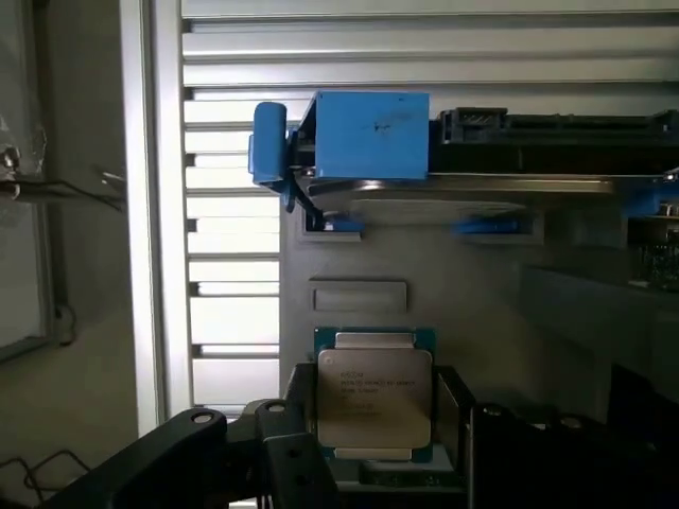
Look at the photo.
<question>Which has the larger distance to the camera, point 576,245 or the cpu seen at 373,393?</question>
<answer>My answer is point 576,245.</answer>
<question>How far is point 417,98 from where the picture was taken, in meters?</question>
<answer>Close to 0.095 meters.</answer>
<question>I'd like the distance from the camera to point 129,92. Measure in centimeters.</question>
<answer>25.2 centimeters, roughly.</answer>
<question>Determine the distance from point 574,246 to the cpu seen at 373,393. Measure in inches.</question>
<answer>6.9 inches</answer>
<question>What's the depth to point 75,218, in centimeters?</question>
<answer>Close to 108.2 centimeters.</answer>
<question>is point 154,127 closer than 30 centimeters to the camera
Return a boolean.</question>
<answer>true</answer>
